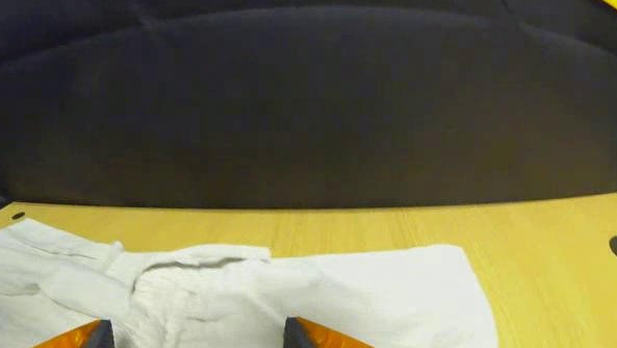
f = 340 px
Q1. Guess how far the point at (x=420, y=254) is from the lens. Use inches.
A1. About 10.4 inches.

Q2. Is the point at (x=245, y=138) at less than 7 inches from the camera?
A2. No.

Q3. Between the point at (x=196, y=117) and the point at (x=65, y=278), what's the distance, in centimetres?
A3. About 23.6 centimetres.

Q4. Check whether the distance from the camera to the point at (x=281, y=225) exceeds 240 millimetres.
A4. Yes.

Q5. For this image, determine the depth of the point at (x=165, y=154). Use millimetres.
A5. About 348 millimetres.

